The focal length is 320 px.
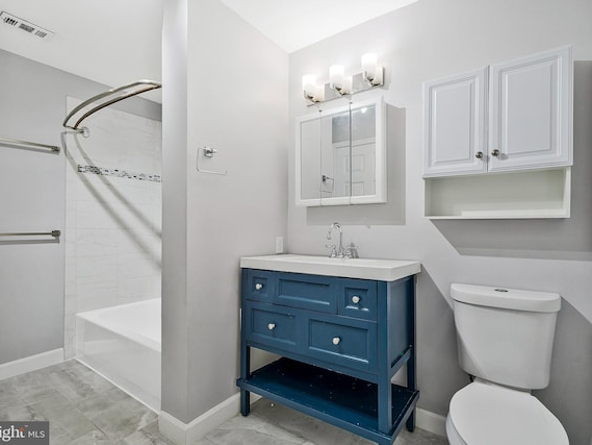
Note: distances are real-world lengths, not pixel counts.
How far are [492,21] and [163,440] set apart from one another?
111 inches

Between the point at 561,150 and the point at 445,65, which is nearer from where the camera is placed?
the point at 561,150

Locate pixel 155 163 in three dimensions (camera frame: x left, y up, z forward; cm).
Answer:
(147, 63, 344)

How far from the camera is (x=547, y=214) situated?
4.56 feet

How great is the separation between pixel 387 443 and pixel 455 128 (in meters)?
1.51

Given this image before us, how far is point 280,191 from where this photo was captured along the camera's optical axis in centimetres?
237

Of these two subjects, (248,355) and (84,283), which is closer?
(248,355)

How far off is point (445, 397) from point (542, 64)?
5.61 ft

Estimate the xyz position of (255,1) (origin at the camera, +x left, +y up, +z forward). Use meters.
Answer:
(0.24, 1.31, 1.90)

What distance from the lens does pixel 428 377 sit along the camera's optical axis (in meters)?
1.78

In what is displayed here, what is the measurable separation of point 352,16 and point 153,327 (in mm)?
2965

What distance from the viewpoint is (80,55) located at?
2557 mm

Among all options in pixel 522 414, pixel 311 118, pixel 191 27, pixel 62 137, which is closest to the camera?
pixel 522 414

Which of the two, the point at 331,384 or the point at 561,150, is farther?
the point at 331,384

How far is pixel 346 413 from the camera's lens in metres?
1.60

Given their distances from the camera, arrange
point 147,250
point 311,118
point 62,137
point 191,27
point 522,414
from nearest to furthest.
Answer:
point 522,414 → point 191,27 → point 311,118 → point 62,137 → point 147,250

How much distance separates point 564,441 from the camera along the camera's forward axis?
1.02m

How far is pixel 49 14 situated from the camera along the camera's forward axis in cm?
209

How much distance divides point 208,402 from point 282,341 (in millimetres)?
542

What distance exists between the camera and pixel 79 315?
2.76m

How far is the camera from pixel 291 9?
6.44ft

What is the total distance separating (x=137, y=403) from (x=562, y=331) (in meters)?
2.44

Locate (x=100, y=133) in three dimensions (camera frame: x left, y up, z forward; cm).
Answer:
(178, 81, 300)
